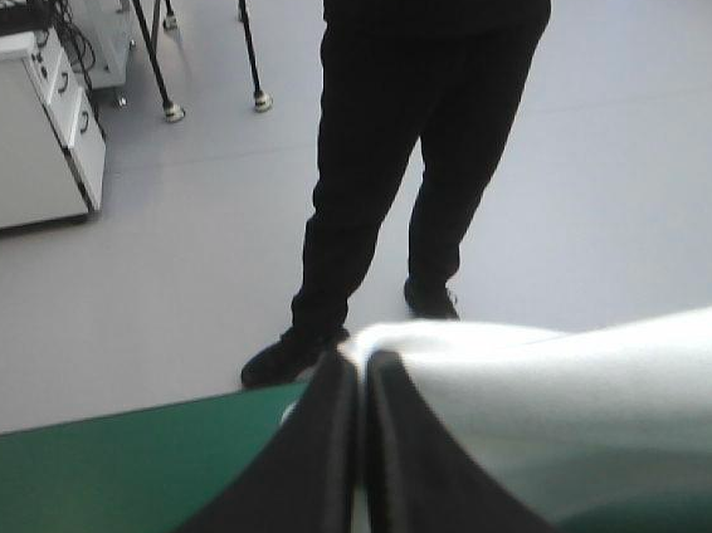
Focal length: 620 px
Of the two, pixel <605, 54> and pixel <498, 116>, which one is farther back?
Pixel <605, 54>.
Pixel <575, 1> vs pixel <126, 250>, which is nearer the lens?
Pixel <126, 250>.
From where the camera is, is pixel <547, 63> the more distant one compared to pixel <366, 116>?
Yes.
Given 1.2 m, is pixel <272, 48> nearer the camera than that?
No.
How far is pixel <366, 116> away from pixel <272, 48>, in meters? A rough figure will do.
Approximately 2.2 m.
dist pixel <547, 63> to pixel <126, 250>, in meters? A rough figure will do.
Approximately 1.9 m.
